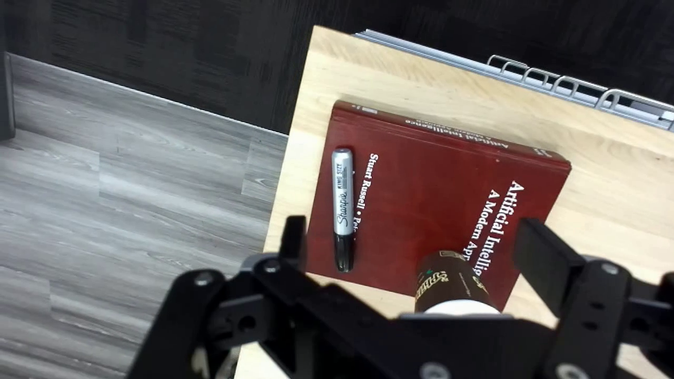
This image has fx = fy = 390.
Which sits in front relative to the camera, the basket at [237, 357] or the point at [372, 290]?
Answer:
No basket in view.
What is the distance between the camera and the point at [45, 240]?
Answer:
Around 1630 mm.
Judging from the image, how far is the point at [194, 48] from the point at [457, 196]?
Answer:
Around 1143 mm.
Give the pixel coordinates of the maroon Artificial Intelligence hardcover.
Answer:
[416, 205]
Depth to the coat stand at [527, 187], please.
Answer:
Not in this picture.
